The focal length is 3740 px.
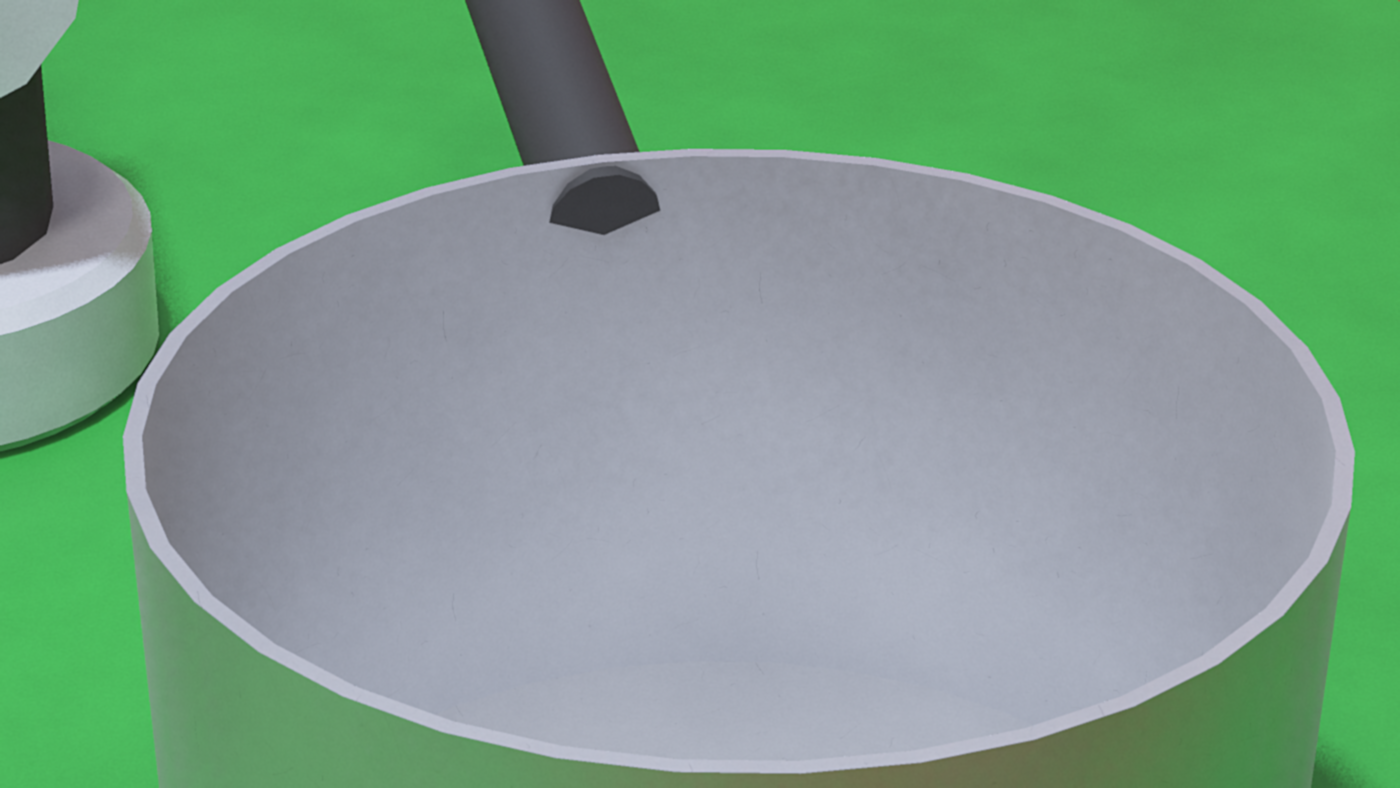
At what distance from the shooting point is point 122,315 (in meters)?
0.83

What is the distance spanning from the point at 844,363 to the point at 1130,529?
6.4cm

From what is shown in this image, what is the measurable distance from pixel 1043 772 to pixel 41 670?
11.03 inches

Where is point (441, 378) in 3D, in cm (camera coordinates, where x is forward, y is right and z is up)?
(70.0, -4.8, 0.3)

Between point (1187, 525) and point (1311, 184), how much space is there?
28.6cm

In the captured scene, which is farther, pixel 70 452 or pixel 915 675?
pixel 70 452

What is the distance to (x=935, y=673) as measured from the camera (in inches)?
29.13

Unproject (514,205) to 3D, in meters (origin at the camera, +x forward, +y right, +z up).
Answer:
(0.692, -0.034, 0.035)

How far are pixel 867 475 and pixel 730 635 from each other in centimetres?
4.7

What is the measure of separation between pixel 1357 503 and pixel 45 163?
0.986ft

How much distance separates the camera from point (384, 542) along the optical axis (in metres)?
0.71

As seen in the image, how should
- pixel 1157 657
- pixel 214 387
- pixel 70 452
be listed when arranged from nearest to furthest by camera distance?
pixel 214 387
pixel 1157 657
pixel 70 452

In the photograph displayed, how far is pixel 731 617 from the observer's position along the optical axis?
74.5cm

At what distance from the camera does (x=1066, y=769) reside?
54.1cm

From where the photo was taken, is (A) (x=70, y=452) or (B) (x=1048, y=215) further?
(A) (x=70, y=452)

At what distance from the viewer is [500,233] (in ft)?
2.27

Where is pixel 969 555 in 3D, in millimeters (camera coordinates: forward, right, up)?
(724, 52, -31)

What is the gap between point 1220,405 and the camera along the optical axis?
0.66m

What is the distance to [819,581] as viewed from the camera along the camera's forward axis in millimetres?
739

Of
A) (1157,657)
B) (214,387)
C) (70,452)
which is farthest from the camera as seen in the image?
(70,452)

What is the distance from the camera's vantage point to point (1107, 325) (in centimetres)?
68.2
